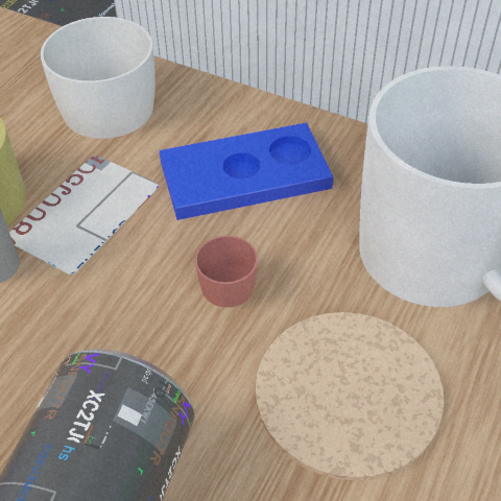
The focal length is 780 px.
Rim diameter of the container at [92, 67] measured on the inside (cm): 6.9
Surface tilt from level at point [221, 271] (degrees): 0
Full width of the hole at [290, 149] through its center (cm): 2.7
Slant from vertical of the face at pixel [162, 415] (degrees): 39
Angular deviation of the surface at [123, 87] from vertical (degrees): 1
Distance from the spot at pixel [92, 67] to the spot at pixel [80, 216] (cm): 13.3
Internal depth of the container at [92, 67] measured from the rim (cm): 4.7
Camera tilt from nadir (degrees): 40
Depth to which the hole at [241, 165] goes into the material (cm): 0.8
